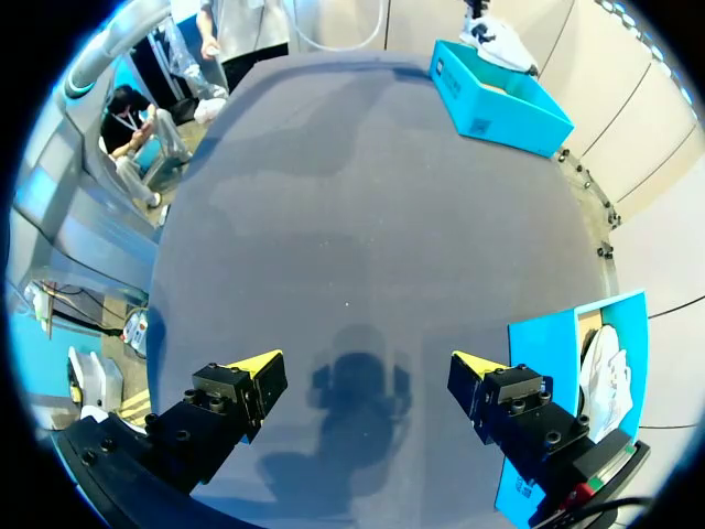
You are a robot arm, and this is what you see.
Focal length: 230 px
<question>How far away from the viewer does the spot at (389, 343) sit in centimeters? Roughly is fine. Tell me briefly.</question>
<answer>I'd estimate 30 centimetres.</answer>
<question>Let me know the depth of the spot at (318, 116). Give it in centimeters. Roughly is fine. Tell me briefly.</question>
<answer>It's roughly 43 centimetres from the lens.</answer>
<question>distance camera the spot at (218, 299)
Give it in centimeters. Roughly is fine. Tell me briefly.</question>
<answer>The camera is 31 centimetres from the spot at (218, 299).</answer>
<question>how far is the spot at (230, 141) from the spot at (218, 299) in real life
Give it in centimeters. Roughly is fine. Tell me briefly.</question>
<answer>About 37 centimetres, straight-line.</answer>
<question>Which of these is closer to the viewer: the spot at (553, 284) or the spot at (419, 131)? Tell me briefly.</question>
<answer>Should be the spot at (553, 284).</answer>
